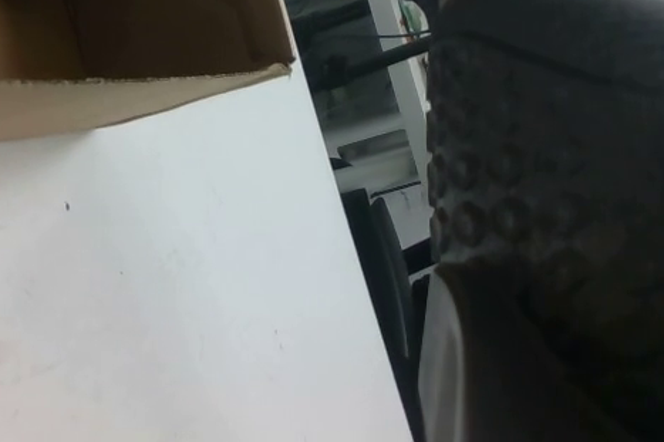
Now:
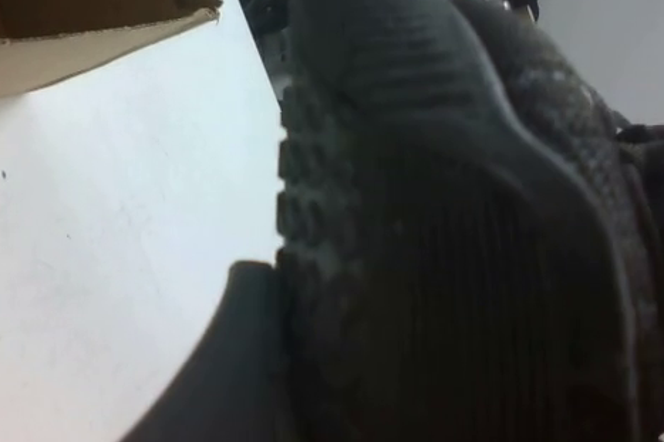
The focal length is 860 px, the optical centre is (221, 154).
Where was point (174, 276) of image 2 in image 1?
[217, 323]
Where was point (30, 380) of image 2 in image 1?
[74, 413]
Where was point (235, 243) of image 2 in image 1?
[278, 297]
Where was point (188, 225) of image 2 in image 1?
[235, 274]
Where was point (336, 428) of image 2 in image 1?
moved
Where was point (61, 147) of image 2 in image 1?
[123, 185]
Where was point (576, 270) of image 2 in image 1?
out of view
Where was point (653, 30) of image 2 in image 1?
out of view
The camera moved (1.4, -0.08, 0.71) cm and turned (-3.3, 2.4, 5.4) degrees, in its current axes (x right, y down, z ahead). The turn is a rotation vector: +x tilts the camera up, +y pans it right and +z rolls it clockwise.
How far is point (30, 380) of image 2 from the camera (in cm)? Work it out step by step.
Match in image 1: (74, 413)
Lens distortion: small
With the camera's turn undone = (74, 413) rotated by (3.3, -2.4, -5.4) degrees = (62, 376)
Disparity in x = 62 - 30 = 32 px
Pixels from centre = 62 - 221 = -159 px
Depth = (focal length × move right - pixels from centre × move ahead) / disparity = (860 × 1.4 - (-159) × 0.71) / 32 = (1204 - (-112.89)) / 32 = 1316.89 / 32 = 41.2 cm
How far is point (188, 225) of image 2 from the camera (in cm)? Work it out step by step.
Match in image 1: (235, 274)
Lens distortion: small
With the camera's turn undone = (235, 274) rotated by (3.3, -2.4, -5.4) degrees = (208, 224)
Disparity in x = 208 - 188 = 20 px
Pixels from centre = 208 - 221 = -13 px
Depth = (focal length × move right - pixels from centre × move ahead) / disparity = (860 × 1.4 - (-13) × 0.71) / 20 = (1204 - (-9.23)) / 20 = 1213.23 / 20 = 60.7 cm
